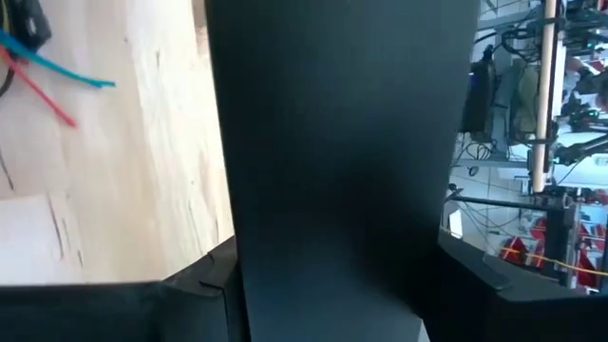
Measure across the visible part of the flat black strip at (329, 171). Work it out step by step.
True size ≈ 4.6 cm
Opposite edges: (228, 171), (448, 171)
Size in the image = 448 - 228 = 220 px
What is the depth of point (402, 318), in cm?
8.0
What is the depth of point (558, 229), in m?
2.19
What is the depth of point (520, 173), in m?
2.26
